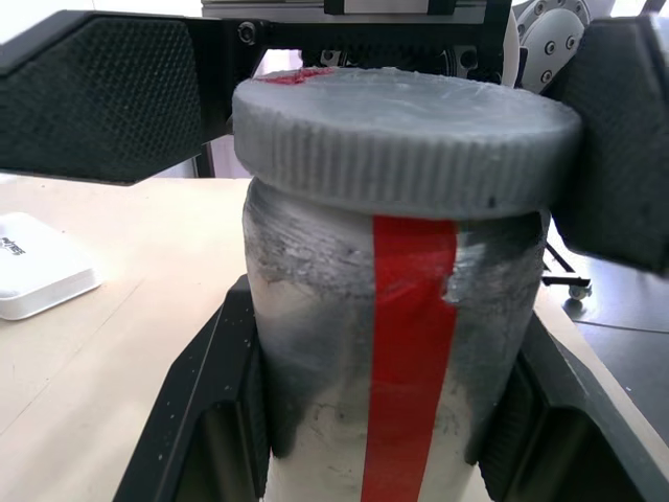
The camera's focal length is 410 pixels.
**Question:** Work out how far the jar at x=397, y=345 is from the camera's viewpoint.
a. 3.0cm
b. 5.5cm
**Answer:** b

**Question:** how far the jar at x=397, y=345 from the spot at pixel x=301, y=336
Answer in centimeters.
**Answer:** 1.3cm

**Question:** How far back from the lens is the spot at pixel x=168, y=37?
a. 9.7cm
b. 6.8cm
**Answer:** b

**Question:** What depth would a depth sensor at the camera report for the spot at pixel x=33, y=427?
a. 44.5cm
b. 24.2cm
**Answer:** b

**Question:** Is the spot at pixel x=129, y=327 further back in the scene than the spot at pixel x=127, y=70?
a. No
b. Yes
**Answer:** b

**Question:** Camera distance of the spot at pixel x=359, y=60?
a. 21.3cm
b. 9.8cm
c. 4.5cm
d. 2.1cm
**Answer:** b

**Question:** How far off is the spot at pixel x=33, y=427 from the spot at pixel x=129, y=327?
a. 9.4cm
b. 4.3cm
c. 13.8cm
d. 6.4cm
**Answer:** a

